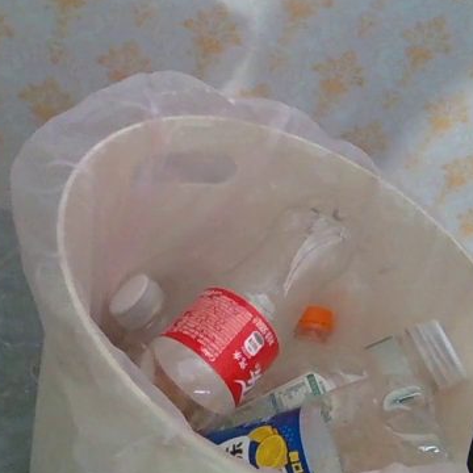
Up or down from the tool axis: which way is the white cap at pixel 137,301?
down
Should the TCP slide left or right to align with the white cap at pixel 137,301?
left
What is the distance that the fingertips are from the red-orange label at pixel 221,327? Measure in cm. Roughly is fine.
20
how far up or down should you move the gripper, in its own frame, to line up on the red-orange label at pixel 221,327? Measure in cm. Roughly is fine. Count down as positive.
9
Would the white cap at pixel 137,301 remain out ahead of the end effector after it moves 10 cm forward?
yes
